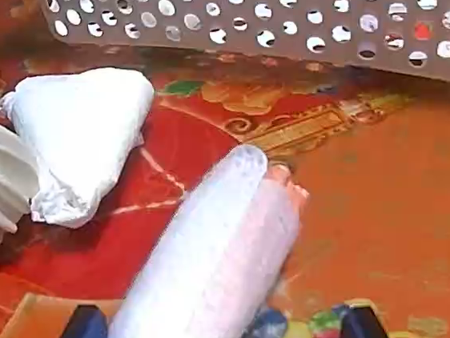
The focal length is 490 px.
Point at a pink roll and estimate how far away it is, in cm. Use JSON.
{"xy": [209, 273], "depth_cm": 11.8}
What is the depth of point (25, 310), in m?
0.150
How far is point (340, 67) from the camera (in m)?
0.234
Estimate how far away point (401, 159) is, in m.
0.185
